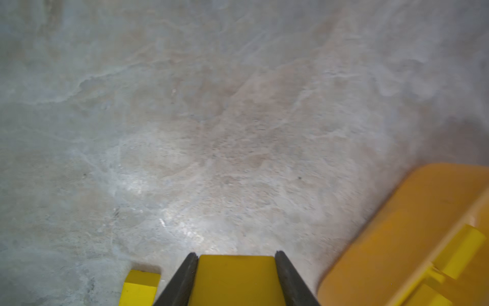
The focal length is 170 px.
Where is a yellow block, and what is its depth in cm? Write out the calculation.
Position in the image: (236, 281)
Opposite edges: (194, 280), (278, 280)
Size in the image = 278 − 194 = 84 px
Physical size ≈ 3.7 cm
Distance = focal length × physical size ÷ size in the image = 170 × 3.7 ÷ 84 = 7.5 cm
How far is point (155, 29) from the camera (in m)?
0.13
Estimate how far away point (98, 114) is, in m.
0.14
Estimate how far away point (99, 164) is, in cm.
14.5
